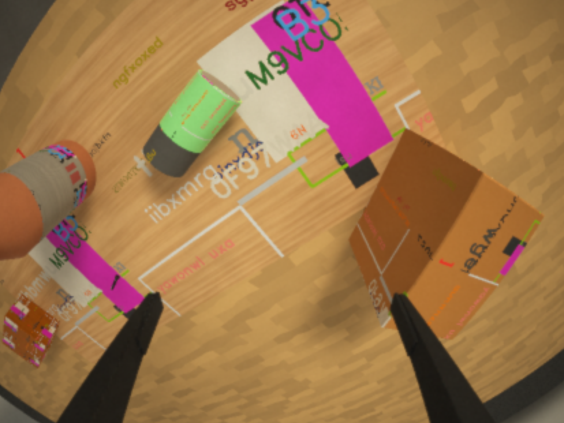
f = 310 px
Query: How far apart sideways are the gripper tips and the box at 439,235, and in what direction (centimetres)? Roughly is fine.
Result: Approximately 8 centimetres right.
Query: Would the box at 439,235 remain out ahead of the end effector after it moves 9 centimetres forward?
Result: no
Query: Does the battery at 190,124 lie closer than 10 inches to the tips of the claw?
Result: yes
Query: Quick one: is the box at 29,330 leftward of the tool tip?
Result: yes
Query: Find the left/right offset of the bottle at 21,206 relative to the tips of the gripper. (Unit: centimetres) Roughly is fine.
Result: Just about 14 centimetres left.
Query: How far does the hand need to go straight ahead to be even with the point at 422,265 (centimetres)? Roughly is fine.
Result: Estimated 4 centimetres.
